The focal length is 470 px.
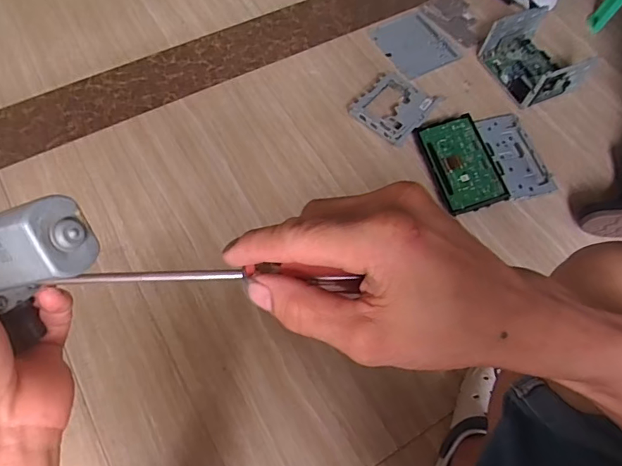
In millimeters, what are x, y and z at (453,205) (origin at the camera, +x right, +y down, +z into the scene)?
(263, -50, 855)

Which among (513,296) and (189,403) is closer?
(513,296)

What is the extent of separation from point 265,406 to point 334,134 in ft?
1.74

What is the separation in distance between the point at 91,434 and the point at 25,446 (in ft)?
1.81

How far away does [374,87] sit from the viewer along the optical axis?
0.95 m

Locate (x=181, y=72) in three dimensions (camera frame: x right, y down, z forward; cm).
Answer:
(-27.7, -34.3, 100.1)

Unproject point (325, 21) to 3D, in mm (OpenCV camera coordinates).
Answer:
(34, -486, 1072)

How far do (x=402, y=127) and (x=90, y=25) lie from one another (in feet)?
2.42

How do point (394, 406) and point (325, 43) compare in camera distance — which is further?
point (325, 43)

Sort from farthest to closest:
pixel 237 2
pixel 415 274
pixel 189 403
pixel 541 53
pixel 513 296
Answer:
1. pixel 237 2
2. pixel 541 53
3. pixel 189 403
4. pixel 513 296
5. pixel 415 274

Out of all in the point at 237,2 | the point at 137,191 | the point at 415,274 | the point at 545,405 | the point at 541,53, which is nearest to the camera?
the point at 415,274

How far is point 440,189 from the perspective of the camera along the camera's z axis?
2.884 ft

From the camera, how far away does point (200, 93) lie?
0.98 m

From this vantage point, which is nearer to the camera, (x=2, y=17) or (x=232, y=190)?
(x=232, y=190)

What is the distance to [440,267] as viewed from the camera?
7.76 inches

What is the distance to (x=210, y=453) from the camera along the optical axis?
68.8cm

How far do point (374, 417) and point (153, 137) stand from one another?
0.66 m

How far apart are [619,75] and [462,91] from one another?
0.975 feet

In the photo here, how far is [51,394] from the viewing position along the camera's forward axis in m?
0.23

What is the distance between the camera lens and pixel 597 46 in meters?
0.98

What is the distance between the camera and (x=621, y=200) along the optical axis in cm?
86.8

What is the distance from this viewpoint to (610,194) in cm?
86.9
